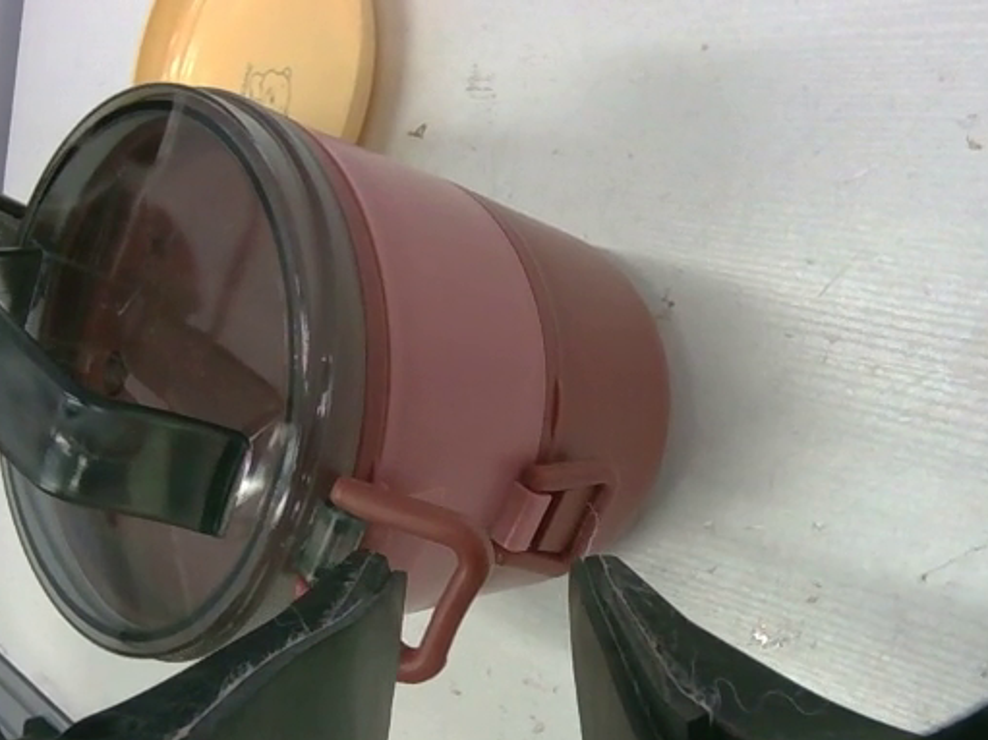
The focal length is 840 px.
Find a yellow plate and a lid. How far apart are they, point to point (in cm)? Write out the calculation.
Yellow plate: pixel (273, 49), depth ~ 45.4 cm
Lid: pixel (144, 342), depth ~ 21.6 cm
Difference in the image plane ~ 19.6 cm
Depth difference = 45.4 - 21.6 = 23.8 cm
Straight-line distance = sqrt(difference in the image plane**2 + depth difference**2) = sqrt(19.6**2 + 23.8**2) = 30.8 cm
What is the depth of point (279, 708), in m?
0.08
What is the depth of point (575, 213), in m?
0.34
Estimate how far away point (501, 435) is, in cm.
21.6
